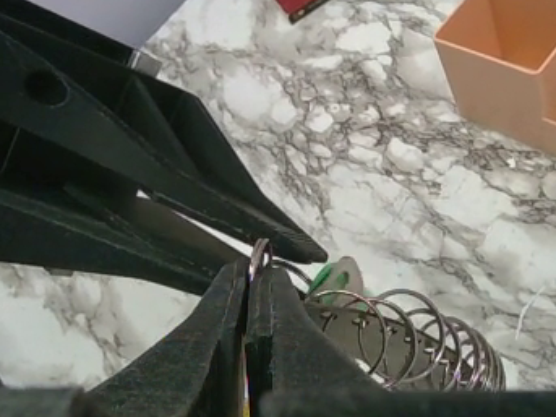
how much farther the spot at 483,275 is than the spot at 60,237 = 10.8in
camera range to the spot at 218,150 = 7.7in
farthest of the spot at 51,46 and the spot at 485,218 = the spot at 485,218
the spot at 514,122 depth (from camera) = 18.0in
